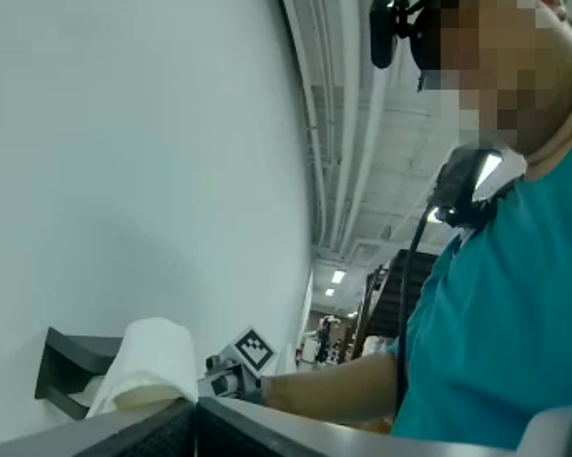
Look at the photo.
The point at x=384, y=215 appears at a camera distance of 329cm.
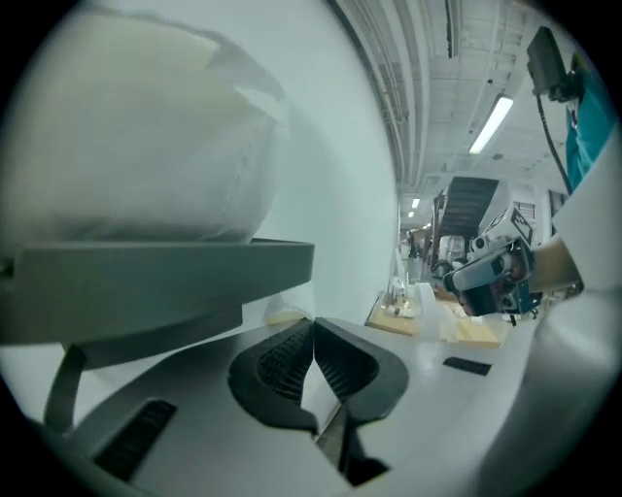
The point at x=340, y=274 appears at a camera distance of 37cm.
